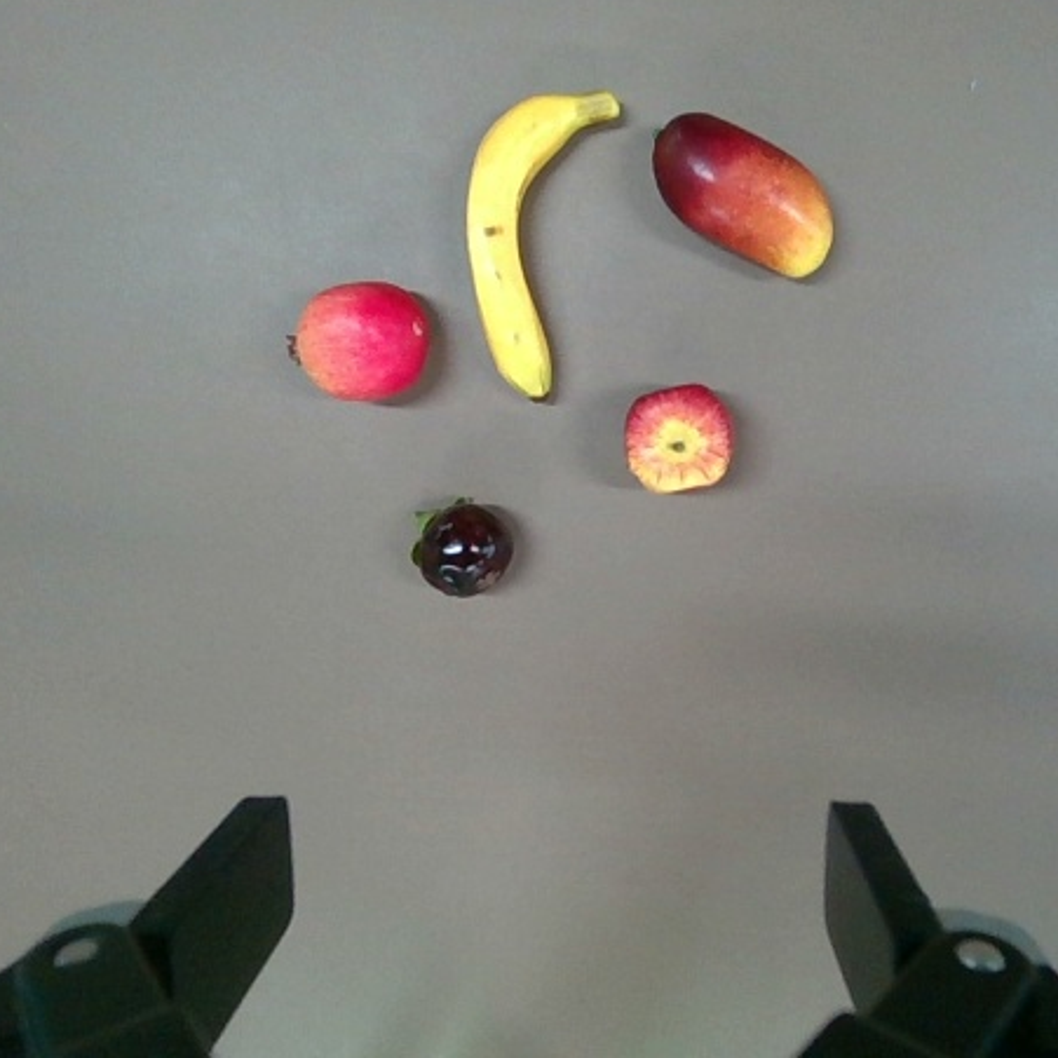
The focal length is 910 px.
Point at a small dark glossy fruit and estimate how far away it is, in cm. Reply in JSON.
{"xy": [468, 550], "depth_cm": 57.2}
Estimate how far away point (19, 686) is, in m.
0.662
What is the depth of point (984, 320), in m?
0.576
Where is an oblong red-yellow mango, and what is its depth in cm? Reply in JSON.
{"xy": [744, 193], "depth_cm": 52.1}
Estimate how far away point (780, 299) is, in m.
0.583
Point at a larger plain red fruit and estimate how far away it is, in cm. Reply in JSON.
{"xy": [364, 341], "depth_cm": 53.8}
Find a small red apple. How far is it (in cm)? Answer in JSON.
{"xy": [676, 437], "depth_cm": 54.0}
